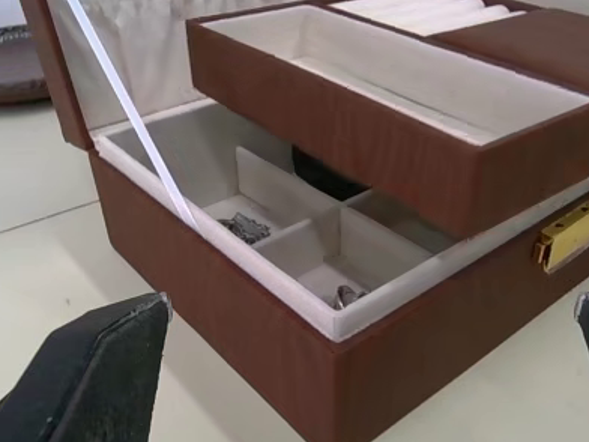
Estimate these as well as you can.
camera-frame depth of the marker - Not in this picture.
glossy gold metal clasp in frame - Yes.
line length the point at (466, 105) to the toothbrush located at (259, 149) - Not found.
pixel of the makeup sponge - Makeup sponge not visible.
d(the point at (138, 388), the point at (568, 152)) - 14.7 centimetres.
